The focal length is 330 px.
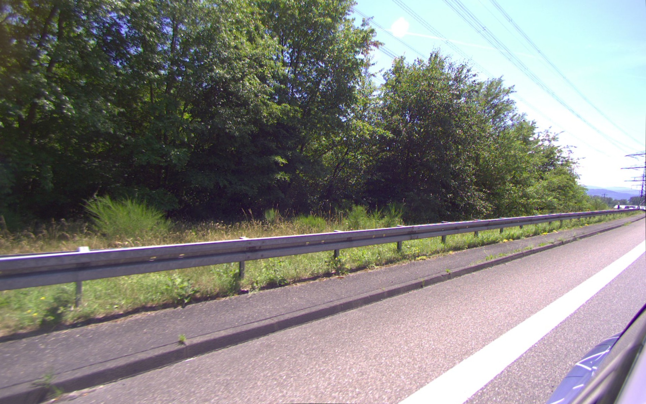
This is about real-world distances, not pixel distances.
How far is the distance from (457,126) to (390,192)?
477cm

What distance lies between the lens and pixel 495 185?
23452 millimetres

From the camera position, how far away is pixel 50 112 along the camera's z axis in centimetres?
784

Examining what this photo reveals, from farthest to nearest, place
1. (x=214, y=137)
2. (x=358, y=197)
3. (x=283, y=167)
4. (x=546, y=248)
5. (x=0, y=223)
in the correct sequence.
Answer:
(x=358, y=197)
(x=283, y=167)
(x=214, y=137)
(x=546, y=248)
(x=0, y=223)

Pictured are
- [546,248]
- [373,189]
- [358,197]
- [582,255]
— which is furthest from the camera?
[373,189]

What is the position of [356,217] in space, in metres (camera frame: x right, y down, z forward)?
(1.43, 0.70, 12.79)

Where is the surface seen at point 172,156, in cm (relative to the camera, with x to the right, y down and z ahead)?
(-432, -118, 984)

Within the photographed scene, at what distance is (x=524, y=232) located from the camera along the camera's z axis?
1191cm

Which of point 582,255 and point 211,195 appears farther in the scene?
point 211,195

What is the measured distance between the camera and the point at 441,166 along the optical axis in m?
17.3

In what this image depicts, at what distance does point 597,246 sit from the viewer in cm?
1074

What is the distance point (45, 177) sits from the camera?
870cm

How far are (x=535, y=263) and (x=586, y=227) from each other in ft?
39.0

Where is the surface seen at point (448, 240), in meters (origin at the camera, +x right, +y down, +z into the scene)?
(3.46, 1.08, 8.93)

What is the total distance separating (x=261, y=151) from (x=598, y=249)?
11708 mm

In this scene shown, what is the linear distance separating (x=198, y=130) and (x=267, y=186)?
3.33m

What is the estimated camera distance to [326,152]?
20.3 meters

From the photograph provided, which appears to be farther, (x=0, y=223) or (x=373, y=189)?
(x=373, y=189)

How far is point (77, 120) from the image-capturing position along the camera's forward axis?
29.0 ft

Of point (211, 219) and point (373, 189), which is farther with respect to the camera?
point (373, 189)

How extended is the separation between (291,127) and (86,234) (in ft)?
26.5

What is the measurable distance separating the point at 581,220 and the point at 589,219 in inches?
61.7

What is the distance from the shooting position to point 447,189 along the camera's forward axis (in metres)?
17.3
